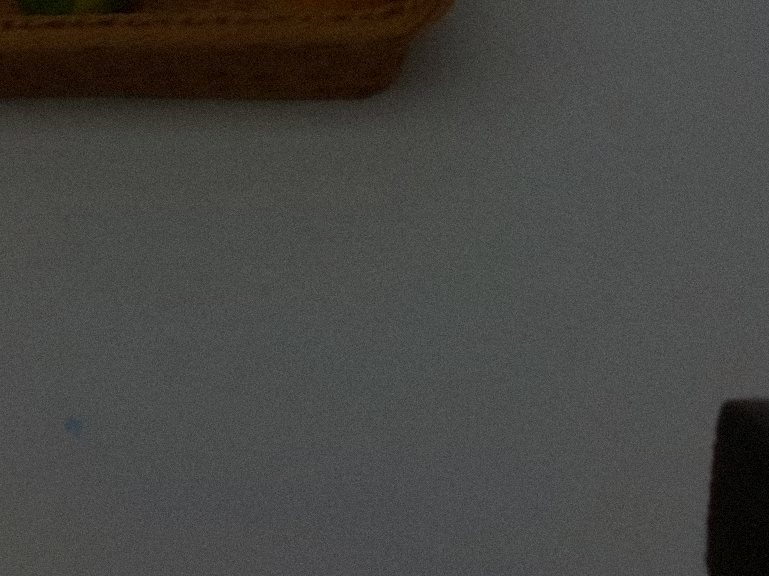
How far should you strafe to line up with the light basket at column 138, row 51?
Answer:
Left by 0.060 m
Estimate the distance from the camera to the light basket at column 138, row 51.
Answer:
Approximately 0.494 m
